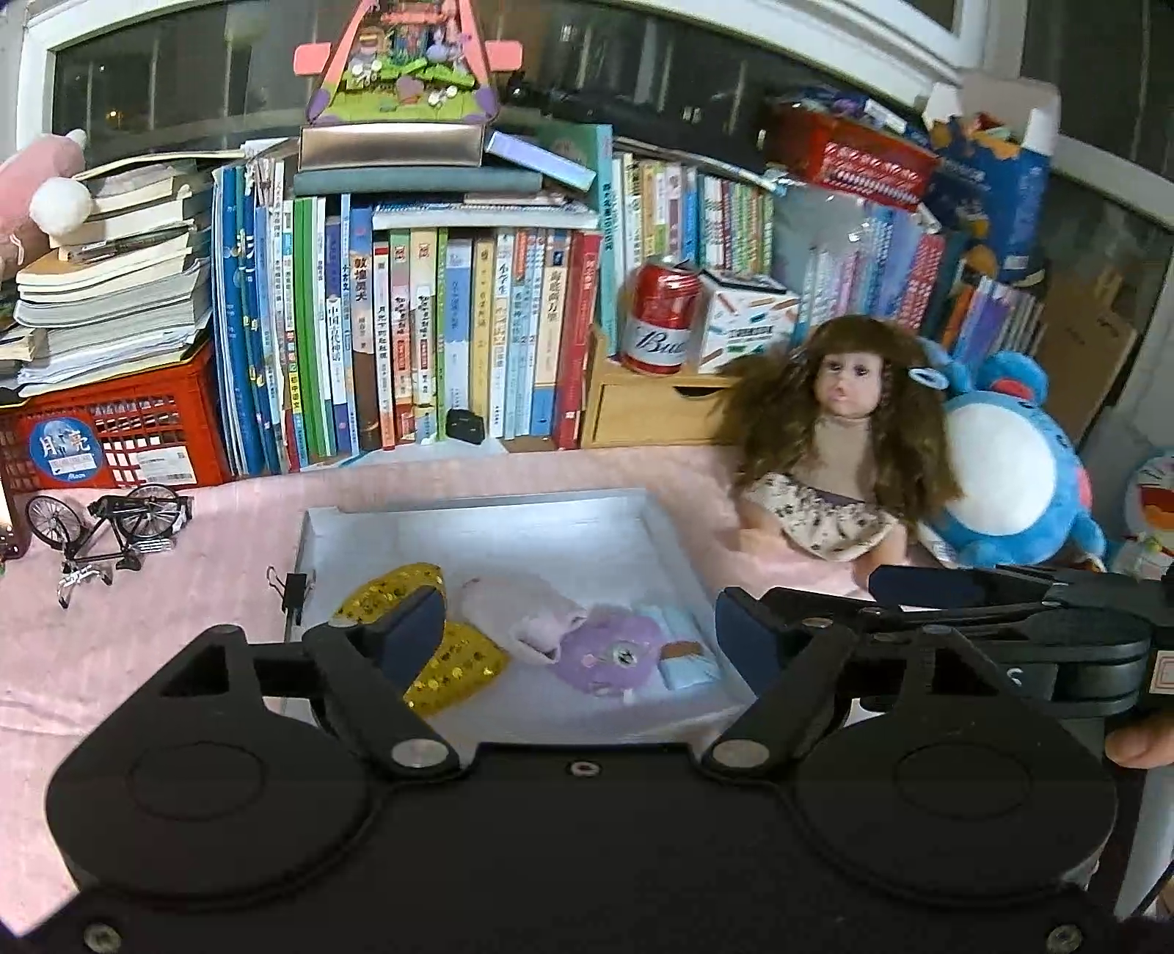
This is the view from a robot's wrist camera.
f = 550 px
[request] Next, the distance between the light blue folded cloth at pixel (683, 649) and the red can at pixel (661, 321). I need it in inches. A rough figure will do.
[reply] 12 in
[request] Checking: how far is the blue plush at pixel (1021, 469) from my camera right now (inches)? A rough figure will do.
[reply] 16 in
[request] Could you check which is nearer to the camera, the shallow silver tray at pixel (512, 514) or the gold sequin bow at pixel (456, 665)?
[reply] the gold sequin bow
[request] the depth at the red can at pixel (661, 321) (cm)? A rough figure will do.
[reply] 52 cm
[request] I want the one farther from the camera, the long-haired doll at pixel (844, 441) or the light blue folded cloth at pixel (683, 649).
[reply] the long-haired doll
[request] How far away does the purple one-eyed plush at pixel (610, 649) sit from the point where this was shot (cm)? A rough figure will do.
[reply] 34 cm
